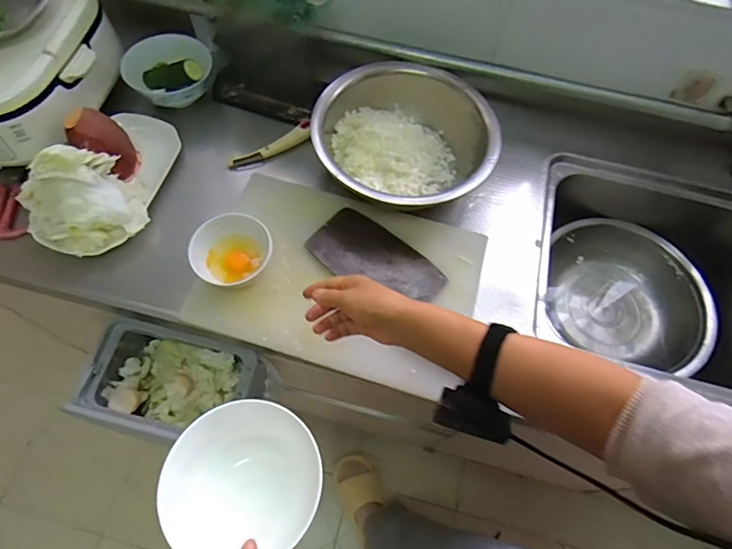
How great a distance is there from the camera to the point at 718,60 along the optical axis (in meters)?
0.763

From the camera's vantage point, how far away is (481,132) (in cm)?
79.1

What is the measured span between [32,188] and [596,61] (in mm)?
998

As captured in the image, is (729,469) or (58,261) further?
(58,261)

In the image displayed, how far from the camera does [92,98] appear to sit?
79.5cm

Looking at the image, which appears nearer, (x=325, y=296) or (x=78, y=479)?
(x=325, y=296)

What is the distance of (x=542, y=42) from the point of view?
847 mm

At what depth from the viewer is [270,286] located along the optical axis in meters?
0.693

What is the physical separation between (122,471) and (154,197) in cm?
103.8

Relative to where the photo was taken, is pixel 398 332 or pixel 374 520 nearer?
pixel 398 332

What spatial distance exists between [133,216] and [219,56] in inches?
17.24

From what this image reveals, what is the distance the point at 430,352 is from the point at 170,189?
0.588m

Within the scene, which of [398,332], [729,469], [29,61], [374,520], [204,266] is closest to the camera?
[729,469]

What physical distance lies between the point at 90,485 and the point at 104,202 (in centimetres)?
110.0

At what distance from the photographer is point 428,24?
88.5cm

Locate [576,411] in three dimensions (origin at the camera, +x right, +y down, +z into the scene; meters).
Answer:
(0.183, 0.119, 0.397)

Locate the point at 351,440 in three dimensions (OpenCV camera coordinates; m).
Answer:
(-0.042, 0.479, 1.320)

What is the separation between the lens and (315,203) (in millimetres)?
757

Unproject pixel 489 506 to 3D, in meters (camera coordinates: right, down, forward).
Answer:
(0.356, 0.667, 1.314)

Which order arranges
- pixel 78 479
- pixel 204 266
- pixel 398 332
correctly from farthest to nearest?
pixel 78 479, pixel 204 266, pixel 398 332

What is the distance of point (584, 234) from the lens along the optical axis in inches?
36.79

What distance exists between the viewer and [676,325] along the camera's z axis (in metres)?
0.867

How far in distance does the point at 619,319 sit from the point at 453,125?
1.621ft
